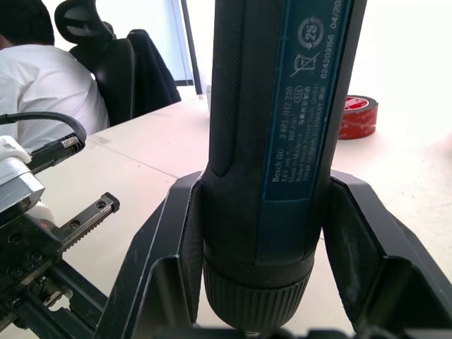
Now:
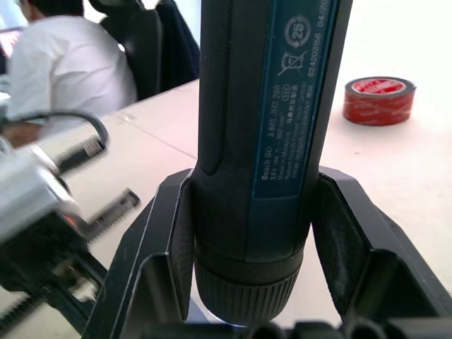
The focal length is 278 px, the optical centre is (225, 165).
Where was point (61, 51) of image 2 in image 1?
[30, 78]
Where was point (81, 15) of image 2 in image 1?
[51, 44]
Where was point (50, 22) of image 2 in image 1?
[18, 50]
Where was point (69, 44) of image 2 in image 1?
[39, 71]
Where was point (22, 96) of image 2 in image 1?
out of view
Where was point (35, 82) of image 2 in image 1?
[0, 108]
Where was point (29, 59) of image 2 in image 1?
out of view
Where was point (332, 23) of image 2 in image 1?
on the gripper
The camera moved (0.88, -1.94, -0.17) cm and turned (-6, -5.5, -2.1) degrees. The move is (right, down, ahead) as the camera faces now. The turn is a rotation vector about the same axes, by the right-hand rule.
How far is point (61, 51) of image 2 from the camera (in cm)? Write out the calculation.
In image 1: (30, 78)
Lens distortion: small
Without the rotation = (30, 78) rotated by (6, 5.5, 2.1) degrees = (64, 45)
Parallax in y = 45 - 51 = -6 px, too small to triangulate
Depth ~ 83.4 cm
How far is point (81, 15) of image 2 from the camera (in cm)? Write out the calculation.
In image 1: (51, 44)
Lens distortion: small
Without the rotation = (51, 44) rotated by (6, 5.5, 2.1) degrees = (83, 9)
Parallax in y = 9 - 15 = -6 px, too small to triangulate
Depth ~ 98.6 cm
